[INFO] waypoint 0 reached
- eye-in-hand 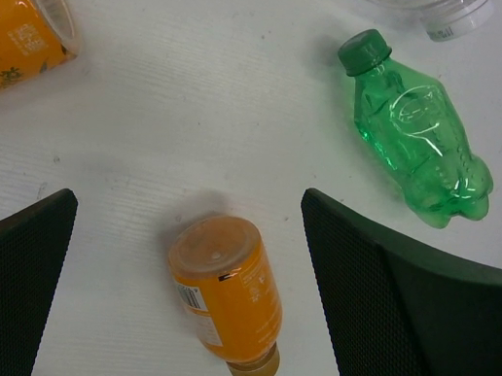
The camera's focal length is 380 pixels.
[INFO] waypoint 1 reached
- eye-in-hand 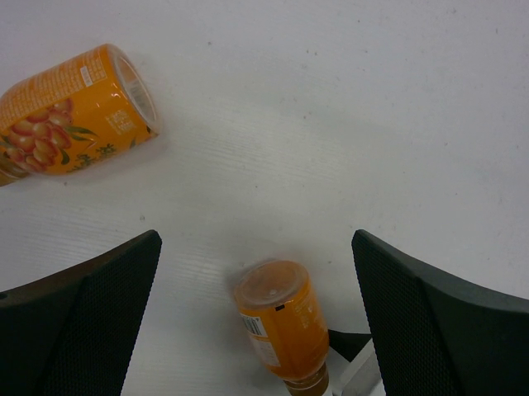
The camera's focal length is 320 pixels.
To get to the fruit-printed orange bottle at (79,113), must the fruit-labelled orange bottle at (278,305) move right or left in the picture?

left

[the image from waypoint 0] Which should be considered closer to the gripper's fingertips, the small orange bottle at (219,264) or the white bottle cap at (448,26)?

the small orange bottle

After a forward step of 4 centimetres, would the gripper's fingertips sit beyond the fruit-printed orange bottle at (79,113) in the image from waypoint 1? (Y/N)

N

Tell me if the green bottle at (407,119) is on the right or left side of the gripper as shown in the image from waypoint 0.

right

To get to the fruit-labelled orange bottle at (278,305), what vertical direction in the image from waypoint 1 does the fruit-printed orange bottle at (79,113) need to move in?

down

